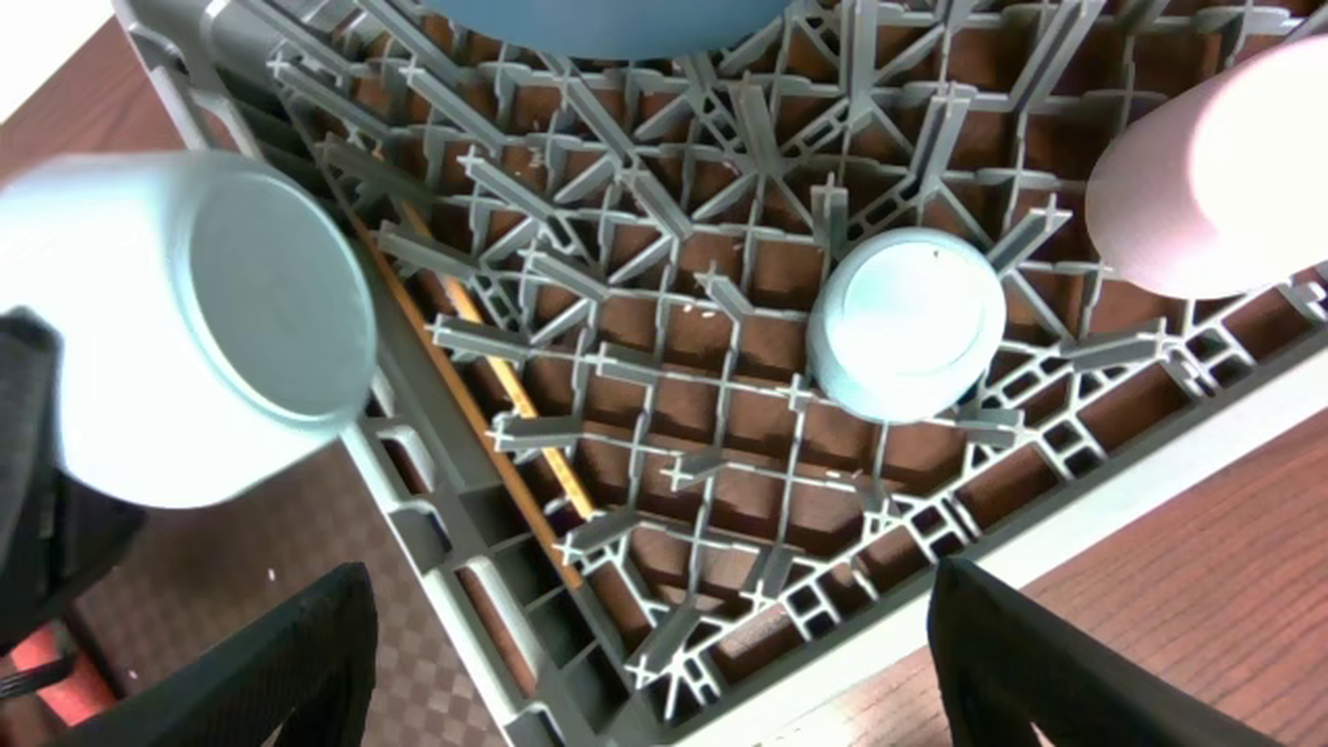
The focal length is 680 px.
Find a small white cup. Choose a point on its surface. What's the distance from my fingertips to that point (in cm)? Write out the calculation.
Where the fingertips would meet: at (656, 618), depth ~ 9.5 cm
Small white cup: at (905, 324), depth ~ 21.8 cm
Forward = object depth - fingertip depth = 21.8 - 9.5 = 12.3 cm
Right of the fingertips ~ 8.1 cm
Down from the fingertips ~ -5.0 cm
Total distance = sqrt(forward**2 + right**2 + down**2) = sqrt(12.3**2 + 8.1**2 + (-5.0)**2) = 15.6 cm
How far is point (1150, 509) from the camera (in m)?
0.26
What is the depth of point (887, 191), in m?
0.31
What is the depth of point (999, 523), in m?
0.29
